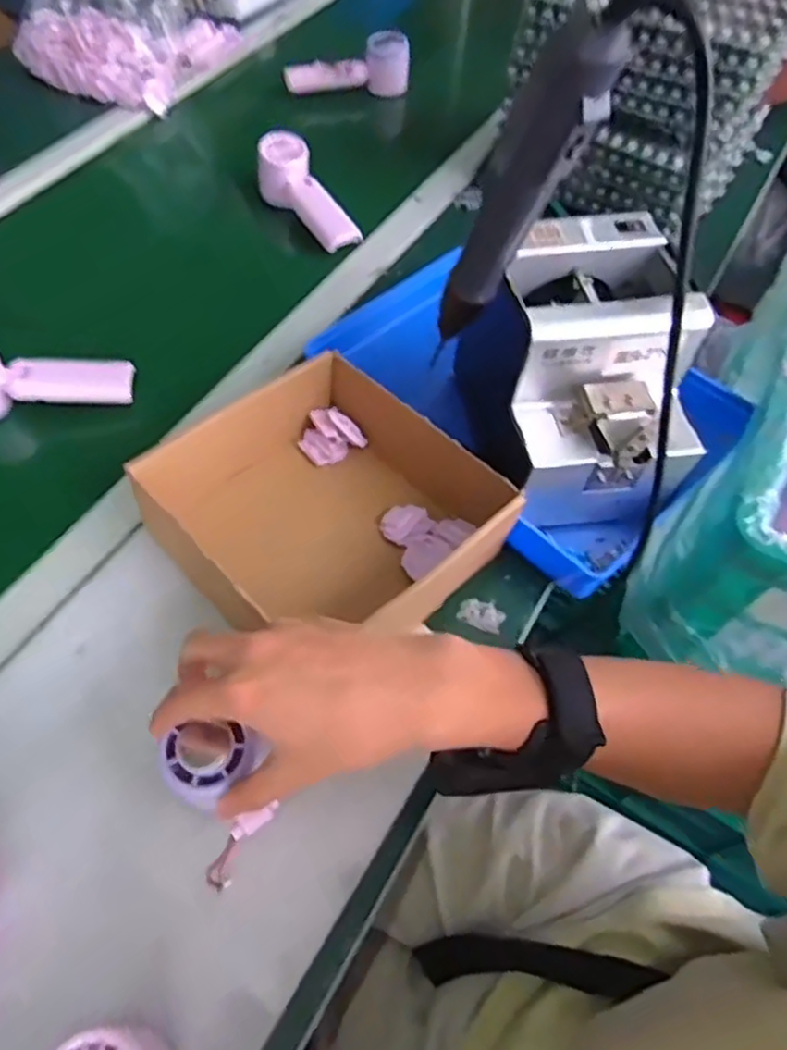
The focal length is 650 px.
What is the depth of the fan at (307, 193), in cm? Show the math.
Endpoints: (263, 135), (335, 252)
Actual span: about 15.2 cm
Span in pixels = sqrt((335 - 263)^2 + (252 - 135)^2) = 137 px
Distance = focal length * actual span / span in pixels = 650 * 15.2 / 137 = 72.1 cm
